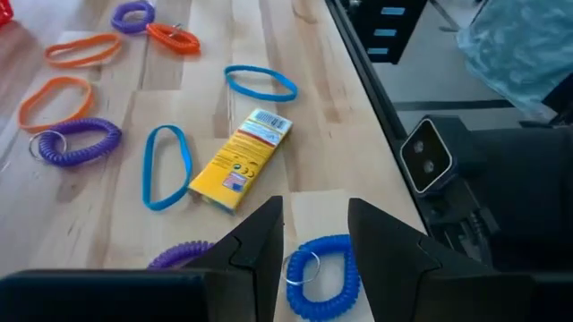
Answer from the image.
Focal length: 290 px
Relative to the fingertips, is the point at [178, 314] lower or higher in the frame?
lower
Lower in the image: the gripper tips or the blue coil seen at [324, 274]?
the blue coil seen at [324, 274]
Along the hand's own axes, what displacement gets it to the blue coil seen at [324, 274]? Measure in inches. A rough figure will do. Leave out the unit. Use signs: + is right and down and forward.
+0, +3, +2
